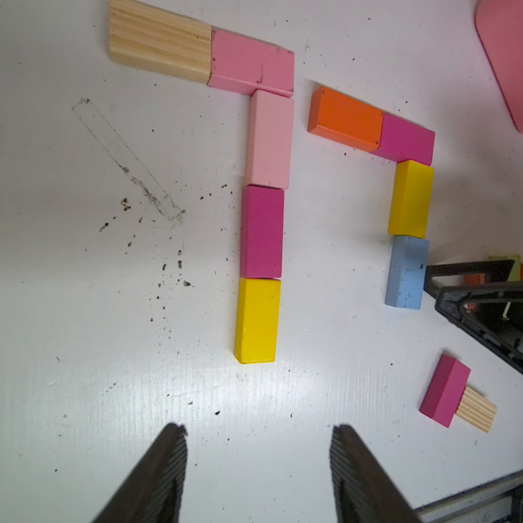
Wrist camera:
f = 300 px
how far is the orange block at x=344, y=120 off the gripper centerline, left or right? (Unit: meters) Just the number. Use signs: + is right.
0.065
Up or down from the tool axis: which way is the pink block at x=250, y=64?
up
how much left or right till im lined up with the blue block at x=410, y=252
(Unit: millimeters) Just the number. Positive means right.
132
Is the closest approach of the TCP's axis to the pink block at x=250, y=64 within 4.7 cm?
No.
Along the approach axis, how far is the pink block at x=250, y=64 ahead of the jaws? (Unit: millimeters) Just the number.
179
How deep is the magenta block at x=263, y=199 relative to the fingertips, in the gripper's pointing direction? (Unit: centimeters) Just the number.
14.9
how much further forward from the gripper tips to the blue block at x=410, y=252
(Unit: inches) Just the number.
7.1
